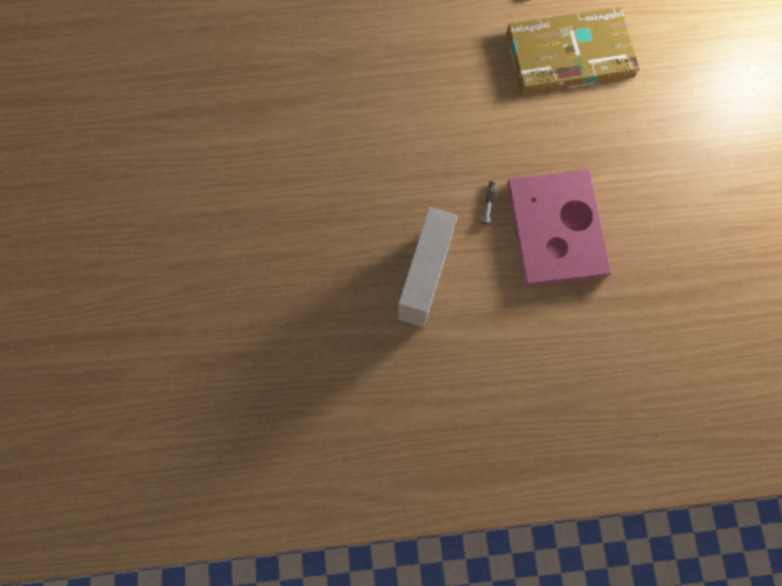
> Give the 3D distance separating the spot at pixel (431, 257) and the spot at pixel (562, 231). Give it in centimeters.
~17.7 cm
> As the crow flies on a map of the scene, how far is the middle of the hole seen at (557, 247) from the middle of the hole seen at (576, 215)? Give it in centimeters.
~4.6 cm
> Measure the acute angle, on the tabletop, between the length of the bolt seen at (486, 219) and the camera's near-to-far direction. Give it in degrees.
~10 deg
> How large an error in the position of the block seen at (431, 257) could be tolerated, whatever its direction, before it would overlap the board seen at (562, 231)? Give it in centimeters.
~7.6 cm
